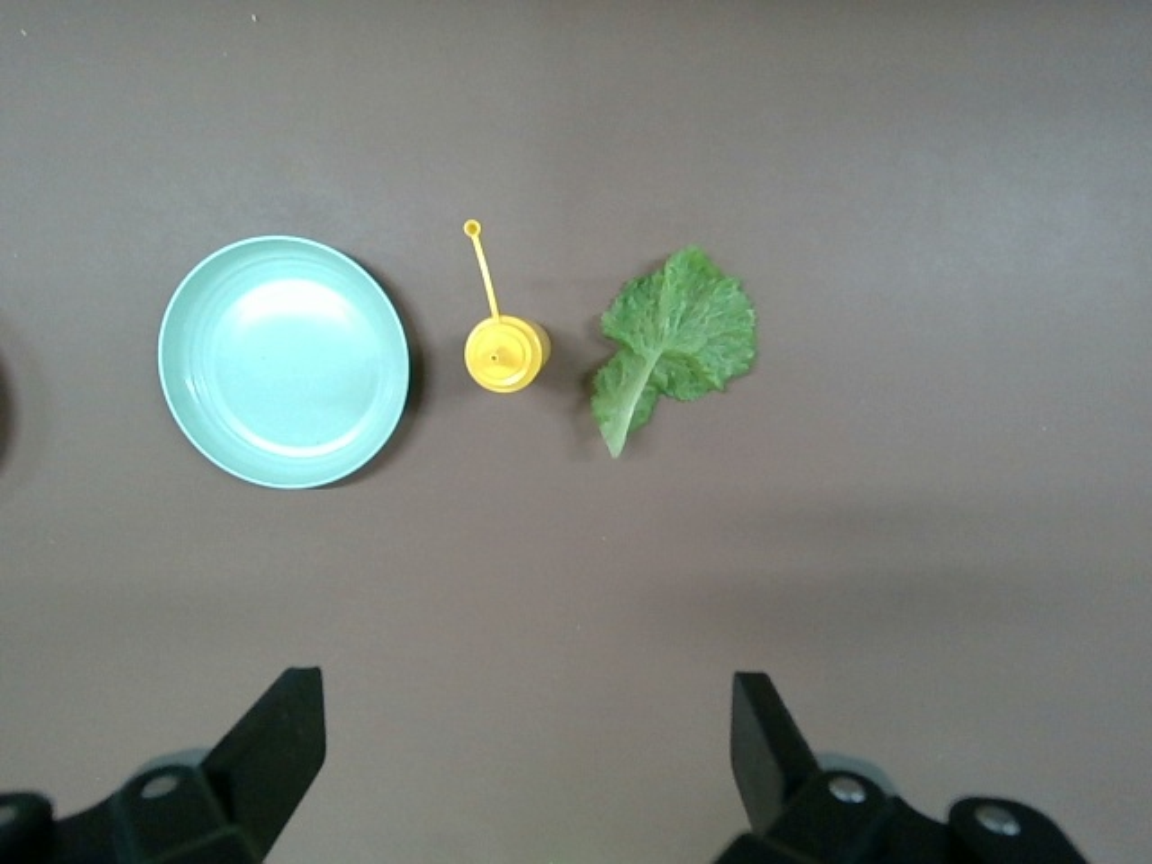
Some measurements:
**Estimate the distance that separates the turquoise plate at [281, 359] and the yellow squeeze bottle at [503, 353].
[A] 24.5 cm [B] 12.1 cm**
A

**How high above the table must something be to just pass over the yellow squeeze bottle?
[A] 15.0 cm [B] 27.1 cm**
A

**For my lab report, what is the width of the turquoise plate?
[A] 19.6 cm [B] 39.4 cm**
A

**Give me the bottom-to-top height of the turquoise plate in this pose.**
2.3 cm.

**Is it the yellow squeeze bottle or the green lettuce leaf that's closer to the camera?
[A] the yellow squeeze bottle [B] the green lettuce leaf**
A

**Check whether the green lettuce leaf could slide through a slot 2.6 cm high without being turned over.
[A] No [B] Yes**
A

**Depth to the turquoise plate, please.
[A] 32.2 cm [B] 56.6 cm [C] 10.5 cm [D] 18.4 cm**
B

